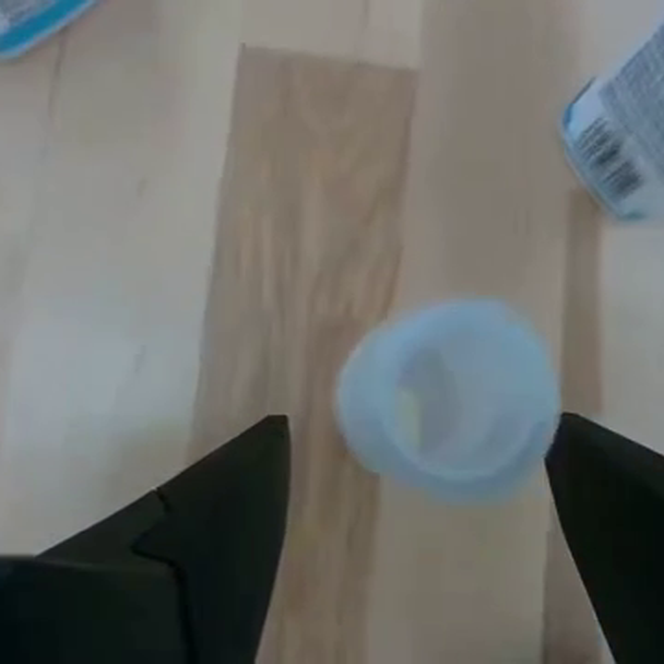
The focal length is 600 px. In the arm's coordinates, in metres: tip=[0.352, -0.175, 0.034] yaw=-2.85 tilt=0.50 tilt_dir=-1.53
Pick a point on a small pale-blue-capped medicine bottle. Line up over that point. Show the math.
Small pale-blue-capped medicine bottle: pixel (2, 26)
Spot straight below the gripper: (389, 437)
Gap right in the image: about -0.089 m
Gap up in the image: about 0.093 m
Image right, in the arm's axes = (cos(yaw), sin(yaw)) = (cos(-2.85), sin(-2.85)) = (-0.958, -0.287)
Image up, in the arm's axes = (-sin(yaw), cos(yaw)) = (0.287, -0.958)
Move = gap right * image right + gap up * image up = -0.089 * (-0.958, -0.287) + 0.093 * (0.287, -0.958) = (0.112, -0.064) m
New position = tip + move = (0.352, -0.175) + (0.112, -0.064) = (0.464, -0.239) m
Distance to move = sqrt(0.112^2 + (-0.064)^2) = 0.129 m
Lined up to begin with (within 0.02 m)? 0.129 >= 0.02, so no
